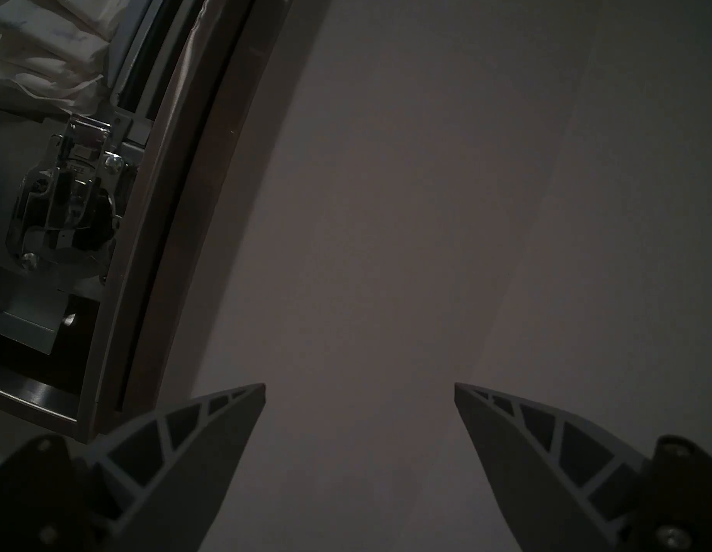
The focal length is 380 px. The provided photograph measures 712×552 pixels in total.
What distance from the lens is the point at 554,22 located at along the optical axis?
0.30m

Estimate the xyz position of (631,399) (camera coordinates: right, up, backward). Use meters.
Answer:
(0.163, -0.073, -0.201)

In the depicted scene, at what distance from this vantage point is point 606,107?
0.28 m

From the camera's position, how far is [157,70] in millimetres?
225

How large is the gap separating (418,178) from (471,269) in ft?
0.29

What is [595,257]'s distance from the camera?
0.846 feet

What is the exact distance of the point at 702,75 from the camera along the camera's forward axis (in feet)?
0.66

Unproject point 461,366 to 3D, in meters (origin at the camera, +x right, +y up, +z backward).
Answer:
(0.094, -0.080, -0.329)

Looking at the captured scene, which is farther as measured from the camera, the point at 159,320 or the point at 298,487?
the point at 298,487

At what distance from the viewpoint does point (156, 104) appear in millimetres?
228

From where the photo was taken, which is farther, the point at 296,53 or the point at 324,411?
the point at 324,411

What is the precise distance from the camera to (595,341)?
23.8 cm

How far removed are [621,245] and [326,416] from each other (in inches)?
10.23

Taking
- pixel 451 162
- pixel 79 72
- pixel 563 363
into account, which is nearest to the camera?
pixel 79 72

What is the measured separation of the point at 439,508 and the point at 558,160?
324mm

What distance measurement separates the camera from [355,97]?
0.28m

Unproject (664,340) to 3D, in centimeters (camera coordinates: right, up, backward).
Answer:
(17.8, -3.6, -19.3)

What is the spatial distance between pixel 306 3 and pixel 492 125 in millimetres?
171

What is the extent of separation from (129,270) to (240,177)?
10.0 cm

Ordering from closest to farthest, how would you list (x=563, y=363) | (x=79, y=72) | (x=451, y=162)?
1. (x=79, y=72)
2. (x=563, y=363)
3. (x=451, y=162)

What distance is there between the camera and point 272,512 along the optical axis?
12.45 inches

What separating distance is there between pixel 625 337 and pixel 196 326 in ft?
0.97

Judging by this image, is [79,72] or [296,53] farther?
[296,53]
